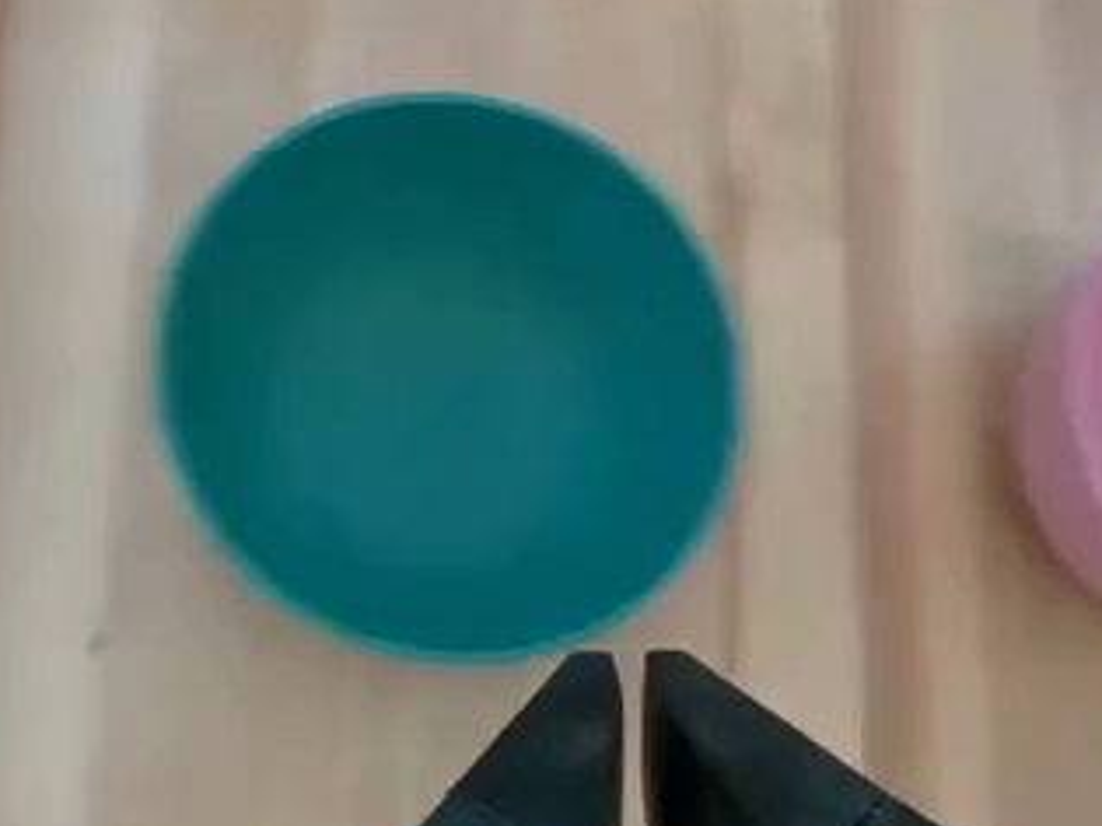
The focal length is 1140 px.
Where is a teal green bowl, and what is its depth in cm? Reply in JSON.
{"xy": [446, 348], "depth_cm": 34.3}
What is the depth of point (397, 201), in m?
0.317
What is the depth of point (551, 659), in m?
0.348
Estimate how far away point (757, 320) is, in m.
0.390
